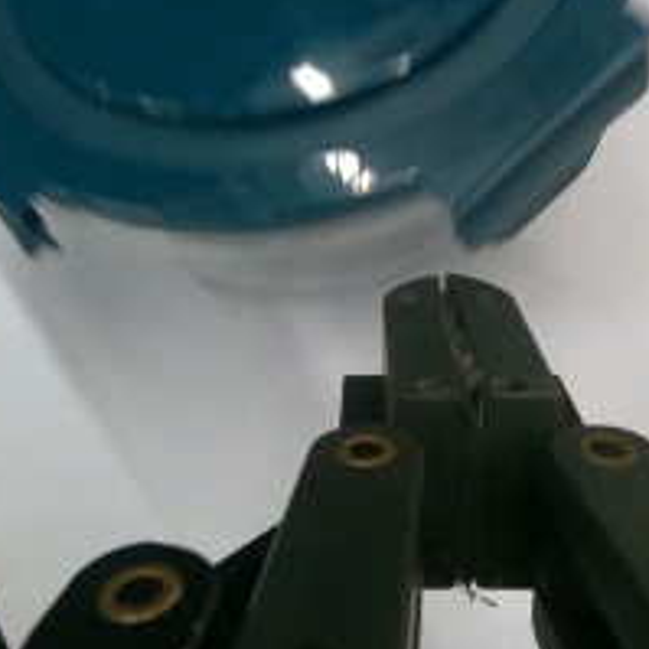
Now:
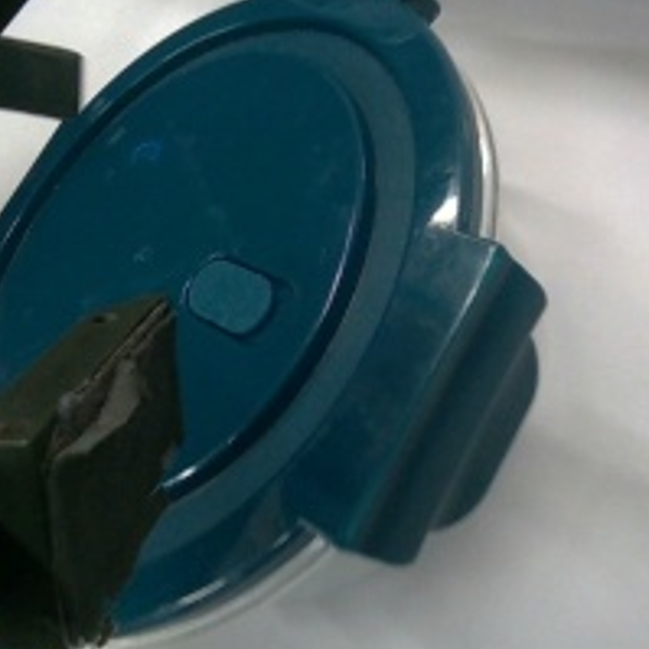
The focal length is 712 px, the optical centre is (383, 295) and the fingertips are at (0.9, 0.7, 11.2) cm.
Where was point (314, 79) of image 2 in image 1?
out of view
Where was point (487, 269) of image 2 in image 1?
[635, 42]
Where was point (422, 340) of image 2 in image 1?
[569, 65]
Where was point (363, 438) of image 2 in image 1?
[502, 120]
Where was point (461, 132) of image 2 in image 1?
out of view
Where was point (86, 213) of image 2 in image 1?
out of view
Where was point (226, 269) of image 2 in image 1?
out of view
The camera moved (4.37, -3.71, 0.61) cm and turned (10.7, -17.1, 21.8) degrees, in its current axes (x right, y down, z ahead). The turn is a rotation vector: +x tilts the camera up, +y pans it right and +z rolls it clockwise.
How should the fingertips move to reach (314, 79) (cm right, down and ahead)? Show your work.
Match in image 1: out of view, so can't triangulate
Depth ≈ 14.7 cm
Right of the camera = (x - centre x) * depth / focal length = (314 - 383) * 14.7 / 712 = -1.4 cm
Down from the camera = (y - centre y) * depth / focal length = (79 - 295) * 14.7 / 712 = -4.5 cm
From the fingertips = (right, down, depth) - fingertips = (-1.4, -4.5, 14.7) - (0.9, 0.7, 11.2) = (-2.3, -5.2, 3.5) cm
Would closing now pinch that exact spot? no
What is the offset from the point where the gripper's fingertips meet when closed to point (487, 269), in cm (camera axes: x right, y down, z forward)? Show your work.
Match in image 1: (635, 42)
Lens distortion: small
Corrected for the turn = (635, 42) rotated by (-10.7, 17.1, -21.8) degrees = (775, 36)
Parallax in x = 775 - 487 = 288 px
Pixels from centre = 775 - 383 = 392 px
Depth = (focal length * move right - pixels from centre * move ahead) / parallax = (712 * 4.37 - 392 * 0.61) / 288 = (3111.44 - 239.12) / 288 = 2872.32 / 288 = 10.0 cm
Right of the camera = (x - centre x) * depth / focal length = (487 - 383) * 10.0 / 712 = 1.5 cm
Down from the camera = (y - centre y) * depth / focal length = (269 - 295) * 10.0 / 712 = -0.4 cm
From the fingertips = (right, down, depth) - fingertips = (1.5, -0.4, 10.0) - (0.9, 0.7, 11.2) = (0.6, -1.1, -1.2) cm
Would closing now pinch that exact spot? maybe
